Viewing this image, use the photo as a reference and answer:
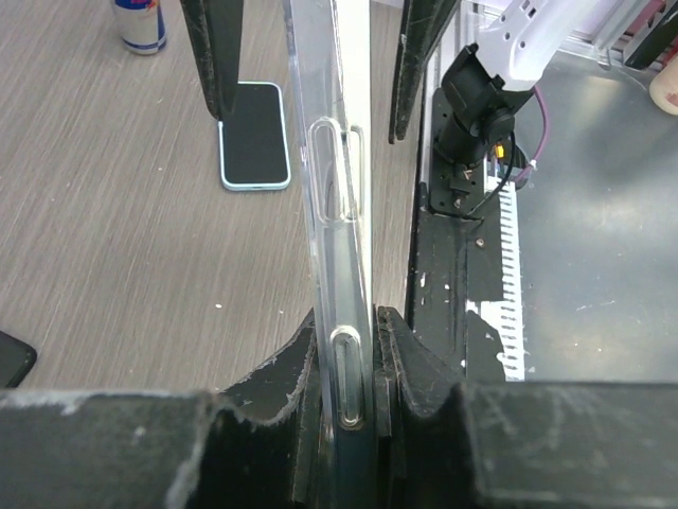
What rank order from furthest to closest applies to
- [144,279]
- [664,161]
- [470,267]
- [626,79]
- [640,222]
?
[626,79] → [664,161] → [640,222] → [470,267] → [144,279]

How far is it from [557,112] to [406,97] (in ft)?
1.98

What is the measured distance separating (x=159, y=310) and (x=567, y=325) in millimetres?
444

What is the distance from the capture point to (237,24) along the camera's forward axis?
172mm

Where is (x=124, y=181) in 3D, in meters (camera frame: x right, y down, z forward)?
(-0.230, -0.078, 0.505)

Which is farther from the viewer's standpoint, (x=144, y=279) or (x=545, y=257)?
(x=545, y=257)

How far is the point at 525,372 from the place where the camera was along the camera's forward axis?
482 mm

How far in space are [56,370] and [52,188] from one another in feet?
0.63

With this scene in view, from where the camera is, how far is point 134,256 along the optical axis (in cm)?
47.3

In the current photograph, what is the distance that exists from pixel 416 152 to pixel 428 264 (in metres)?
0.16

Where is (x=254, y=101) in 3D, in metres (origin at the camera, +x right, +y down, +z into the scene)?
(-0.102, -0.187, 0.565)

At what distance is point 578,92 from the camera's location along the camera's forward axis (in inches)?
26.94

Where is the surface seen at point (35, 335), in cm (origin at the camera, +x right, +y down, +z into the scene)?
(-27.5, 7.4, 42.8)

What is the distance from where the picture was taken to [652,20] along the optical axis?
678 mm

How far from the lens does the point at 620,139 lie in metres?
0.66

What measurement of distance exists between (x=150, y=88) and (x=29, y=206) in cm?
19.3

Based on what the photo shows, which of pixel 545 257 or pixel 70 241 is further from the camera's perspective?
pixel 545 257

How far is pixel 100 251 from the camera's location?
46.9 centimetres

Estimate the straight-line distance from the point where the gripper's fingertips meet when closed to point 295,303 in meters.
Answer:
0.33

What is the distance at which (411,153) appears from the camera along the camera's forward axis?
0.58 m

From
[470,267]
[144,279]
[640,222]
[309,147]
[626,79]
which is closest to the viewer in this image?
[309,147]

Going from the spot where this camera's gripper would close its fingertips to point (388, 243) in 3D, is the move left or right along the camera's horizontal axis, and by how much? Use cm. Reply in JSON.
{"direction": "right", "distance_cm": 5.2}

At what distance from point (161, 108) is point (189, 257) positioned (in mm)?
197

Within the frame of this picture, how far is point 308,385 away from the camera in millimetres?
84

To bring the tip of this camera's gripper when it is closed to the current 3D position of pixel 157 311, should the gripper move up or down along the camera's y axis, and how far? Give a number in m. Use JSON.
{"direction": "down", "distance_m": 0.036}

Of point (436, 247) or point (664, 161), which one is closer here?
point (436, 247)

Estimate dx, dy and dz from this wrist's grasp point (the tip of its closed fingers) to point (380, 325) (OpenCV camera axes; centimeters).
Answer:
(0.6, 0.0, -3.0)
